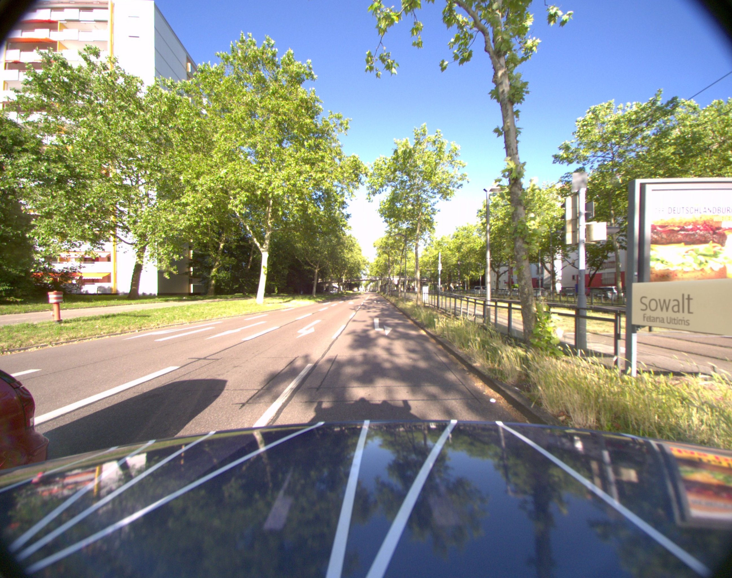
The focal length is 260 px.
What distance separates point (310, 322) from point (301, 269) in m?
47.1

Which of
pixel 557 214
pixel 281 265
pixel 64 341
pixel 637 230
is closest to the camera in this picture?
pixel 637 230

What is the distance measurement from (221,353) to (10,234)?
16.6 meters

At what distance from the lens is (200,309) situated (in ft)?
55.0

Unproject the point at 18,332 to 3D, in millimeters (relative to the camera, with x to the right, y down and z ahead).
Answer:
(-11849, 1375, 8732)

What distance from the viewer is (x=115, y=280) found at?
34.1 m

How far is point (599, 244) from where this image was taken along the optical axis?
5.34 metres

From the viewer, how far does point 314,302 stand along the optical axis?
31.9 meters

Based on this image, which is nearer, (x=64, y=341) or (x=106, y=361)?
(x=106, y=361)

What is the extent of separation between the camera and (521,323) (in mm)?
4278

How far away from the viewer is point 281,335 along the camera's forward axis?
32.8 ft

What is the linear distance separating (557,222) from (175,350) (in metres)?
38.5

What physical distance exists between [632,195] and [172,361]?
949cm

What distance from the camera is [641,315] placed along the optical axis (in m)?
3.24

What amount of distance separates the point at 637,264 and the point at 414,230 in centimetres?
1788

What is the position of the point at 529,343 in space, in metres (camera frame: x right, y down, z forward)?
(2.57, 0.82, 4.09)

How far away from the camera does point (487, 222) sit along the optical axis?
778cm

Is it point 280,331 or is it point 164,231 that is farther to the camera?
point 164,231

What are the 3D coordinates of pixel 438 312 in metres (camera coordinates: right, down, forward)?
(3.55, 1.05, 12.88)

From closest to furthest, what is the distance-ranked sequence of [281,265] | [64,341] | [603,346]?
[603,346]
[64,341]
[281,265]

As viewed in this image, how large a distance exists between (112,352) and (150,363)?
250 centimetres

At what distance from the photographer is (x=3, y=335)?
833cm

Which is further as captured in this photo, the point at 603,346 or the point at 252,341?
the point at 252,341
